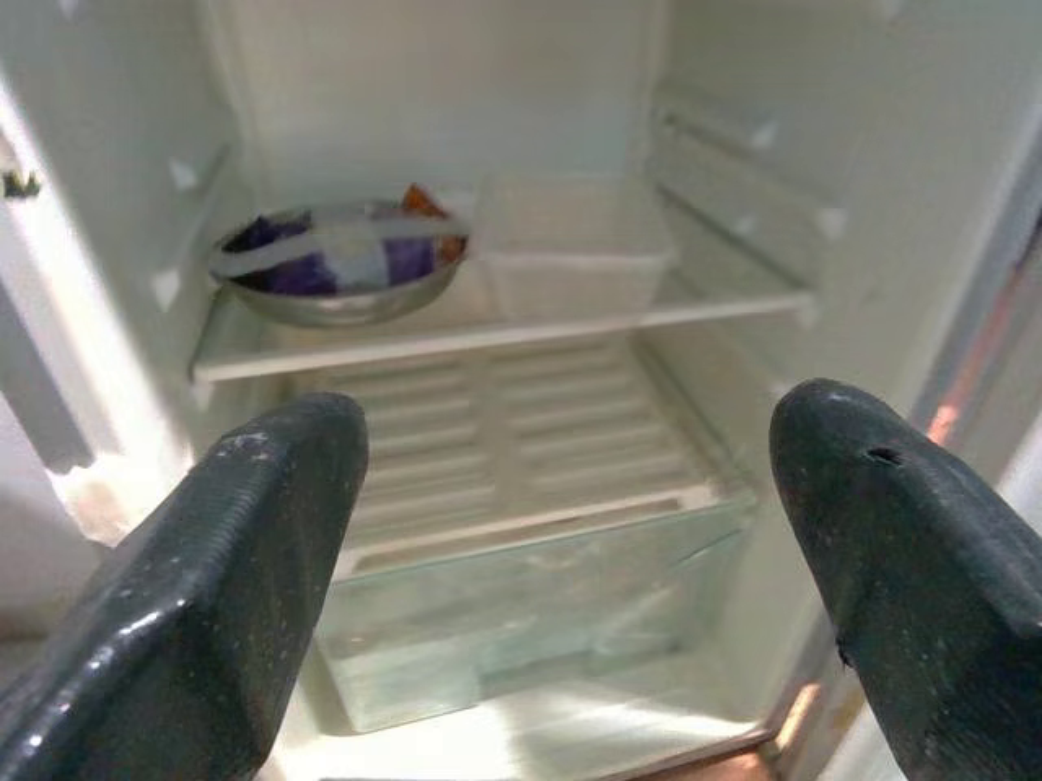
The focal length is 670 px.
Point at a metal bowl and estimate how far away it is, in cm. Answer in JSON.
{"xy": [349, 308], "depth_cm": 37.4}
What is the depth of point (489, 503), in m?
0.48
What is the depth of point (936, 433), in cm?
34.7
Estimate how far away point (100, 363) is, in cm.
25.8
